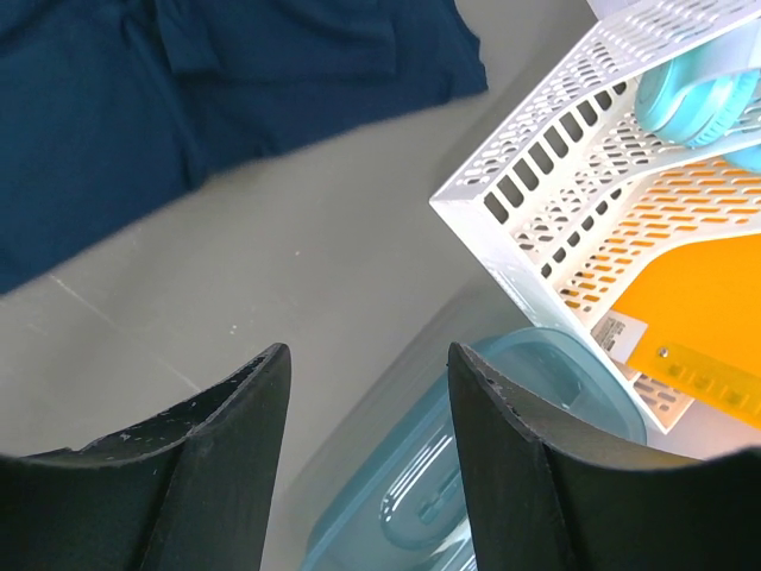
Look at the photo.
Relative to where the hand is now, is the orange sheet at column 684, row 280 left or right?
I'm going with right.

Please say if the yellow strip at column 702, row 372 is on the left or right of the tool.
Right, as far as I can tell.

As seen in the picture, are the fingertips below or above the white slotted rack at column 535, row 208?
The fingertips appear below the white slotted rack at column 535, row 208 in the picture.

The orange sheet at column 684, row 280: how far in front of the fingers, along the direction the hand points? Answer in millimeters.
Around 195 mm forward.

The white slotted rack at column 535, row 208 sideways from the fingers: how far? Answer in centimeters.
15.9 cm to the right or so.

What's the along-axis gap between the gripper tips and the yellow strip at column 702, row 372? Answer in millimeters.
110 mm along the approach axis.

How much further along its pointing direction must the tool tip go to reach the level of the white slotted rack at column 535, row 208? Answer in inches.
About 11.0 in along the axis.

